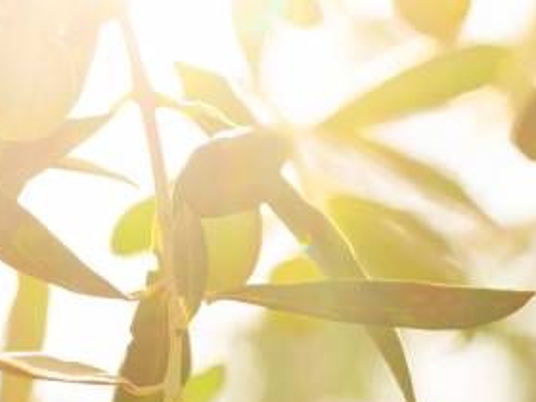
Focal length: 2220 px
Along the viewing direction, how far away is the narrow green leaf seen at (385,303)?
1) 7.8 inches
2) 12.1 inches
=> 2
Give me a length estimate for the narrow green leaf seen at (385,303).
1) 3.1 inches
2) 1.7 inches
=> 2
